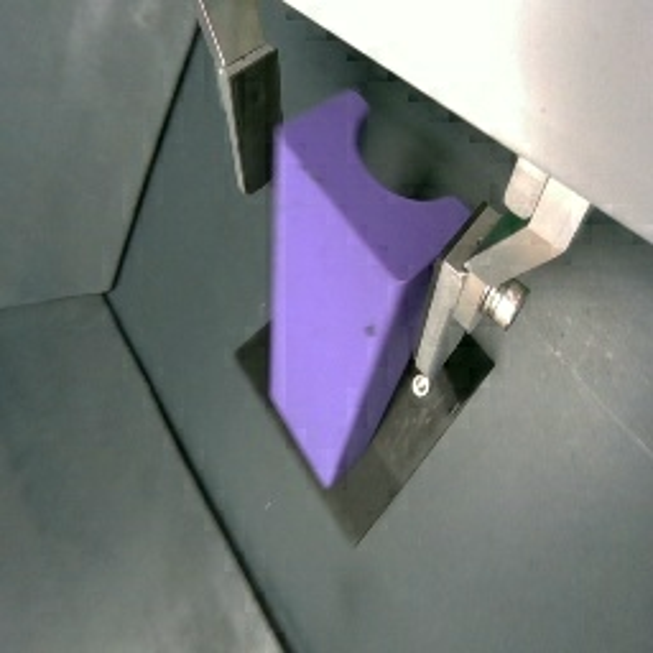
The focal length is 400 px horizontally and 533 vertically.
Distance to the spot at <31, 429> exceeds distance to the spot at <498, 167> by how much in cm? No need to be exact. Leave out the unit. 16
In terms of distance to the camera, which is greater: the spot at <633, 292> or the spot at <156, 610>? spot at <156, 610>
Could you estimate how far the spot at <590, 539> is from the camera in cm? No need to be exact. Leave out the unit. 19
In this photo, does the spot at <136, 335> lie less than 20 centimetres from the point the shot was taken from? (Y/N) N
